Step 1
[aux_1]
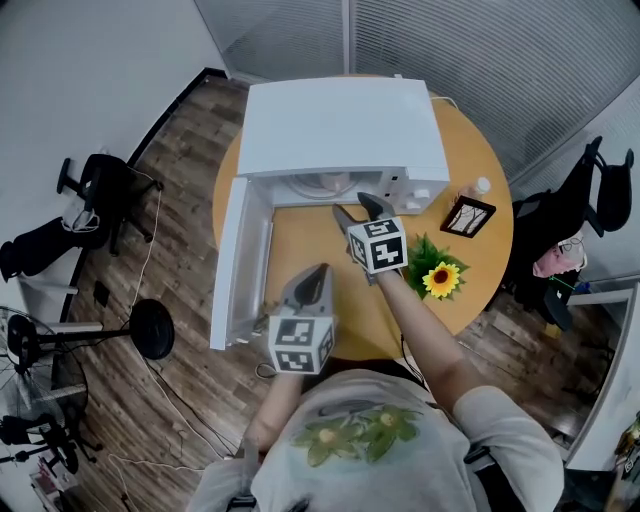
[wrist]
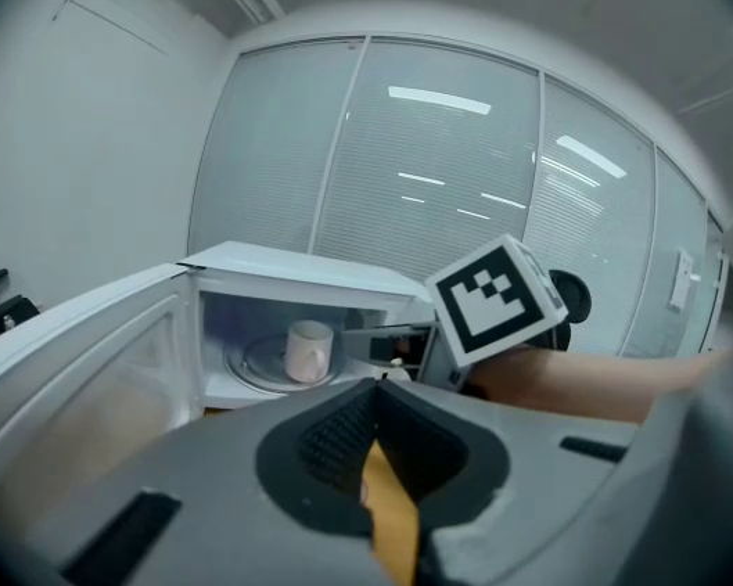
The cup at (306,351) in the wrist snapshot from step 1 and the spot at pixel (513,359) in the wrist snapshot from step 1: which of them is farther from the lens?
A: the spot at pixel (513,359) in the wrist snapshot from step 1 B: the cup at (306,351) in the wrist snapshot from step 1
B
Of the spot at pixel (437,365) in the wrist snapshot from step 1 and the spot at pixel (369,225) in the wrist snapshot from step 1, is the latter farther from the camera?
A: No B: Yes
B
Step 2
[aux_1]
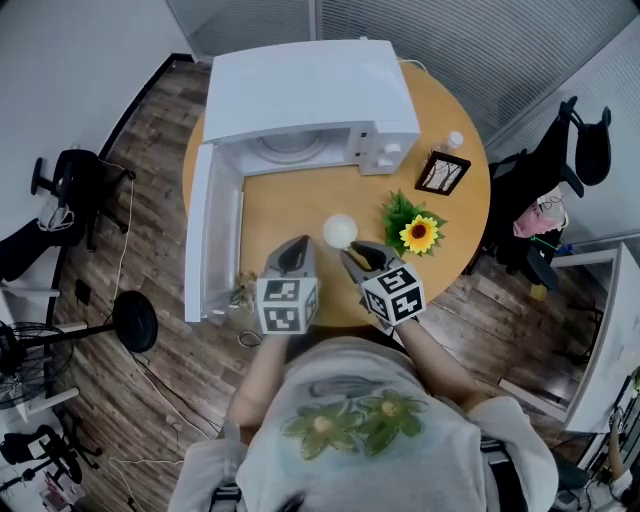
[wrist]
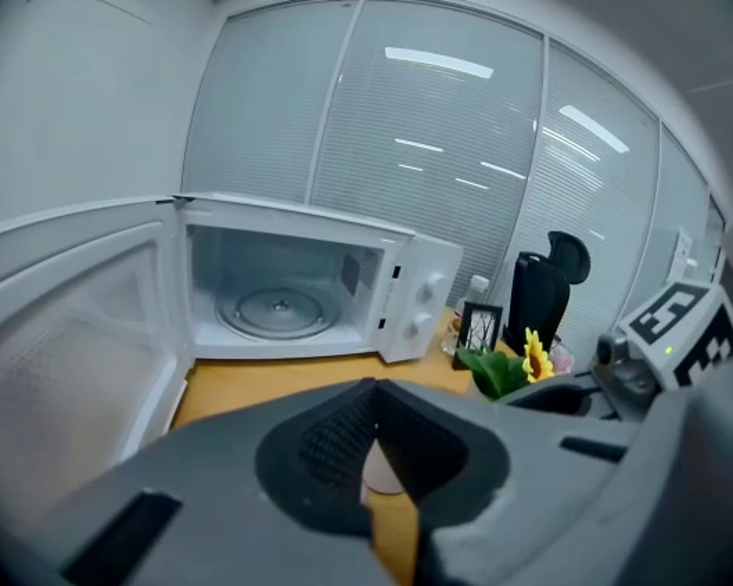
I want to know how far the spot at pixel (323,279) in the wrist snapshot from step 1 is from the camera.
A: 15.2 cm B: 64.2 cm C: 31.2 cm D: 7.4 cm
C
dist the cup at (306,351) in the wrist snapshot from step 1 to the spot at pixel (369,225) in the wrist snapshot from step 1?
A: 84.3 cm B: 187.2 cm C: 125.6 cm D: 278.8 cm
A
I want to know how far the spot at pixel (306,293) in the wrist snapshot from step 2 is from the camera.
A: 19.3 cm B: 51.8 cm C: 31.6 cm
B
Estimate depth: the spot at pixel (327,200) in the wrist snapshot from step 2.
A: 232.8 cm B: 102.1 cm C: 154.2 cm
B
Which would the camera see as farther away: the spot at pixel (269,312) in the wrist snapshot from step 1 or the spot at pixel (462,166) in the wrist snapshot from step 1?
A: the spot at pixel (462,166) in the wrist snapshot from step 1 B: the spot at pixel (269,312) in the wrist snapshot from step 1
A
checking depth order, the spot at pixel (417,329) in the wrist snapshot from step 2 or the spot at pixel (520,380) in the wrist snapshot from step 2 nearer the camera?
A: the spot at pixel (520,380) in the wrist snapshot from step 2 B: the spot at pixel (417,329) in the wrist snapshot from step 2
A
